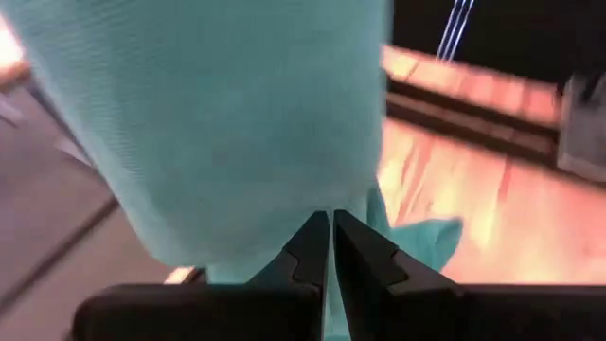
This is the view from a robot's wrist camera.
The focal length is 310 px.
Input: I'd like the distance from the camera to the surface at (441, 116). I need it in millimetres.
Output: Roughly 454 mm.
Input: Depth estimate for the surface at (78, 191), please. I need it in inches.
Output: Depth: 60.3 in.
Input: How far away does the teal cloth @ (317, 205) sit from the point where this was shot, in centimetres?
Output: I'd say 11.1 cm.
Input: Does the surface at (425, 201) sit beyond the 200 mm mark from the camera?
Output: Yes
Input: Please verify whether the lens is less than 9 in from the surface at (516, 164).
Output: No
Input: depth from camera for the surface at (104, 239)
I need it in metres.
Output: 1.362 m, roughly.
